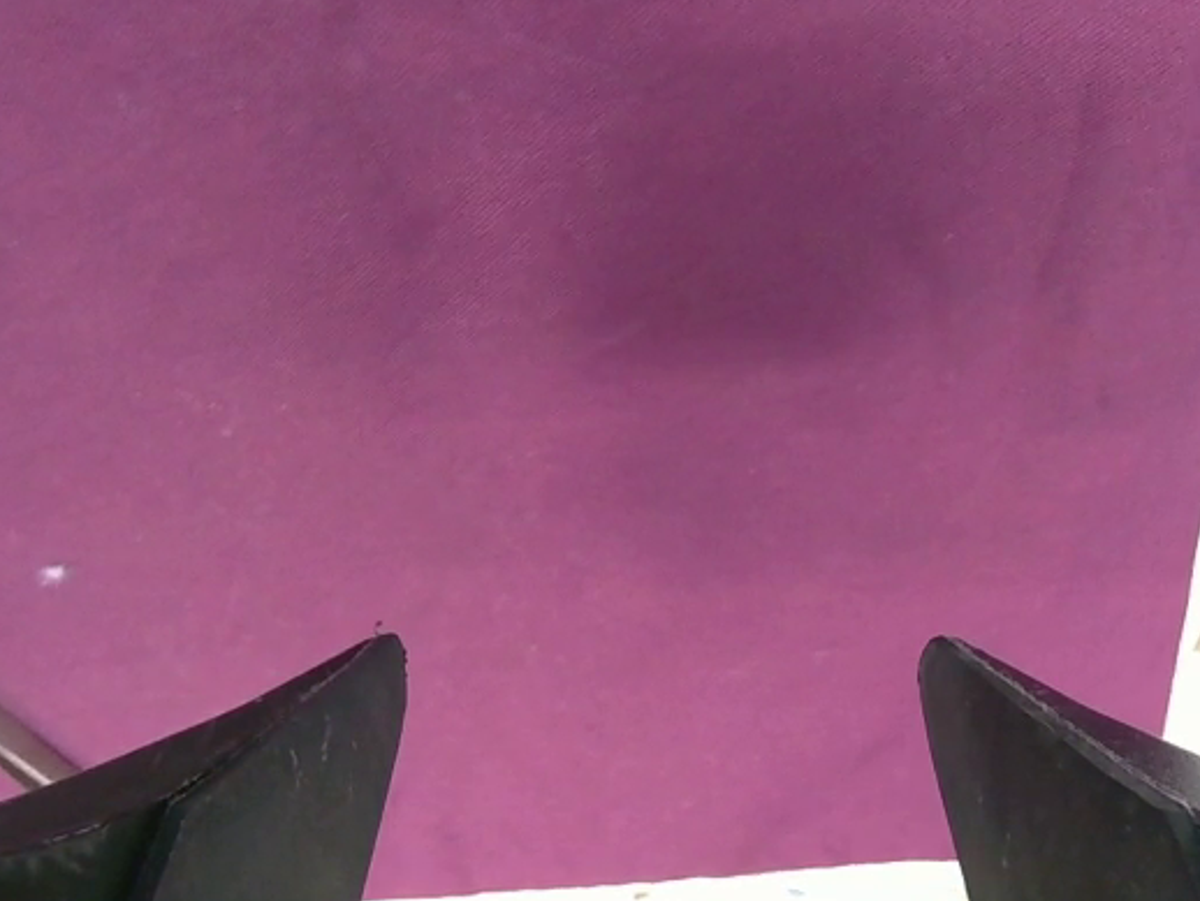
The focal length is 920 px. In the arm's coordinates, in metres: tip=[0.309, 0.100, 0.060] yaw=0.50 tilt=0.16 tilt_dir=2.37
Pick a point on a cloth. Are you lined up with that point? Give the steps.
Cloth: pixel (668, 343)
Where the gripper would land: (674, 468)
Offset right in the image ≈ -0.001 m
Offset up in the image ≈ 0.029 m
Image right, in the arm's axes = (cos(yaw), sin(yaw)) = (cos(0.50), sin(0.50)) = (0.878, 0.479)
Image up, in the arm's axes = (-sin(yaw), cos(yaw)) = (-0.479, 0.878)
Move = offset right × image right + offset up × image up = -0.001 × (0.878, 0.479) + 0.029 × (-0.479, 0.878) = (-0.015, 0.025) m
Target = tip + move = (0.309, 0.100) + (-0.015, 0.025) = (0.294, 0.125) m
Length of the move = √((-0.015)² + 0.025²) = 0.029 m
Lined up (within 0.02 m)? 0.029 ≥ 0.02, so no
